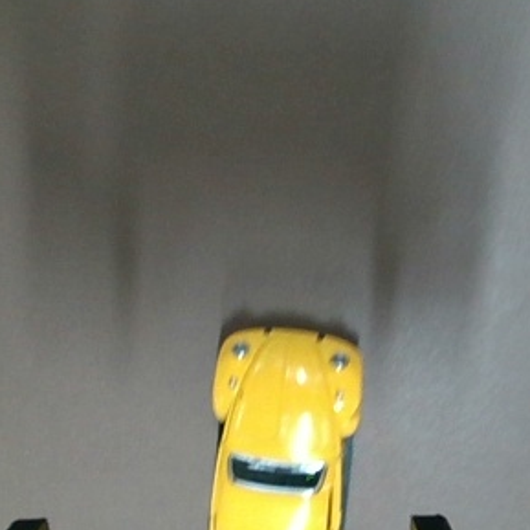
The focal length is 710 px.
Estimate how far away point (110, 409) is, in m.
0.247
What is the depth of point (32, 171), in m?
0.231
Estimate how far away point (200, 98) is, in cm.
22.1
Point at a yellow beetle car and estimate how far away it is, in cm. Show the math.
Position in the image: (281, 475)
Opposite edges: (215, 477), (347, 484)
Size in the image = √((347 - 215)² + (484 - 477)²) = 132 px
Actual size ≈ 4.0 cm
Depth = focal length × actual size / size in the image = 710 × 4.0 / 132 = 21.5 cm
